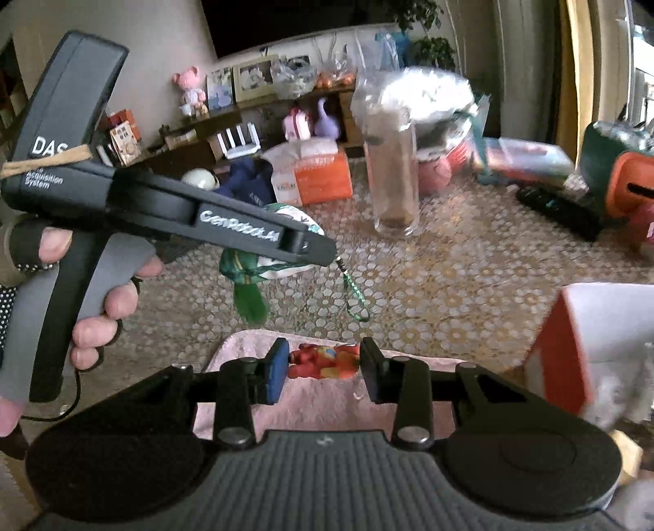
depth at pixel (377, 283):
359 mm
Euclidean pixel (354, 201)–pixel (249, 72):
1705 mm
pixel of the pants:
not found
pixel of the pink cloth:
(245, 347)
